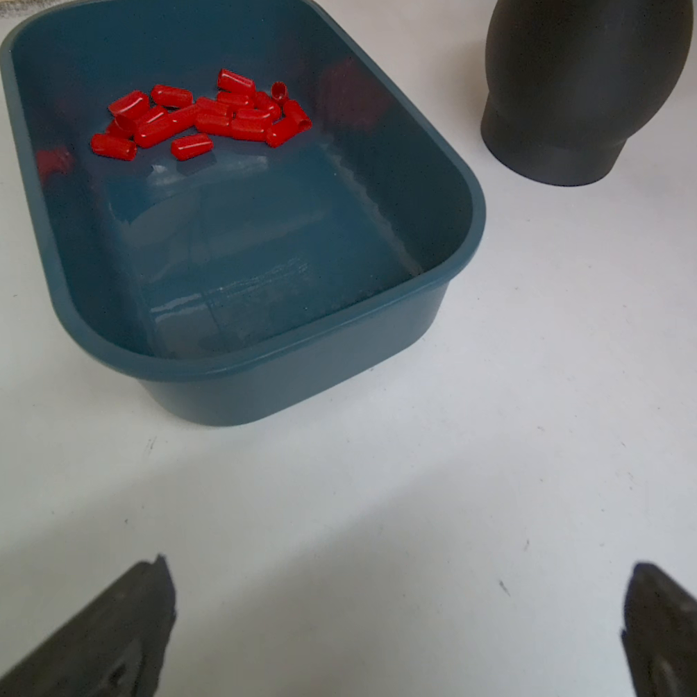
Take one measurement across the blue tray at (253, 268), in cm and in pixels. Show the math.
Physical span: about 16.4 cm
Edges: (37, 241), (446, 142)
Apparent span = sqrt((446 - 37)^2 + (241 - 142)^2) = 421 px
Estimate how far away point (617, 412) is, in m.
0.221
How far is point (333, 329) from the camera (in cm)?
15.4
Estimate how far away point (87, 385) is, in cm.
20.3
